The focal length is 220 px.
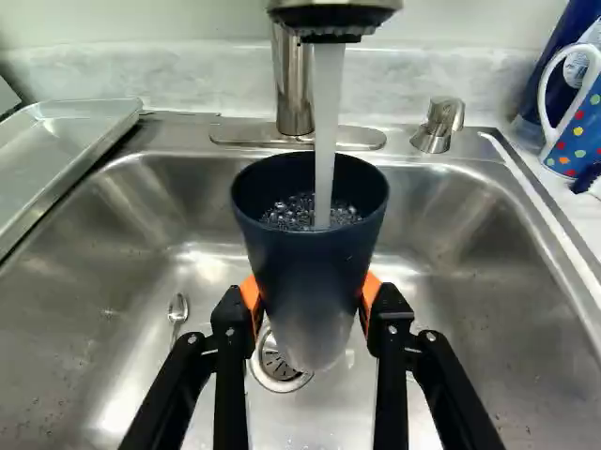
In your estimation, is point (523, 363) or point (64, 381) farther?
point (64, 381)

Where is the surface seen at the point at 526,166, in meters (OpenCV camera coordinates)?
(0.290, -0.092, 0.290)

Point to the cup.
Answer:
(305, 272)

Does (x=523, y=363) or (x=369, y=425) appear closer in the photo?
(x=523, y=363)

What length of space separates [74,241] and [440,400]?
393mm

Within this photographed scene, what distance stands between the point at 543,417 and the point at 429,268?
0.227 metres

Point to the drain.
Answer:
(280,364)

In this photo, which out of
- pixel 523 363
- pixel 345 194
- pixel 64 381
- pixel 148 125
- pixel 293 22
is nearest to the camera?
pixel 293 22

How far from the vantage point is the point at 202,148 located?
1.054ft

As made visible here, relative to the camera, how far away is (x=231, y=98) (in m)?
0.366

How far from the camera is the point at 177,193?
359 mm

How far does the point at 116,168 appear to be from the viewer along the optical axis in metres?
0.304

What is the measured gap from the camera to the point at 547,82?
0.250 metres

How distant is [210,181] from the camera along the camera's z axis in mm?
341

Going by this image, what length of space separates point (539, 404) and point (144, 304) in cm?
52.1

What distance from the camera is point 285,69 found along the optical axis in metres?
0.235

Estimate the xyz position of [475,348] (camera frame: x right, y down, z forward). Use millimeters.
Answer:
(221, 151, 292)

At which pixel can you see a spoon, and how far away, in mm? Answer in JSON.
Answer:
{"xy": [177, 307], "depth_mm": 378}

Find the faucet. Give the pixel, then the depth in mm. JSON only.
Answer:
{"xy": [293, 84], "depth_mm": 247}

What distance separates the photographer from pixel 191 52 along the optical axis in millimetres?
324

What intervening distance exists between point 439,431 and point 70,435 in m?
0.420
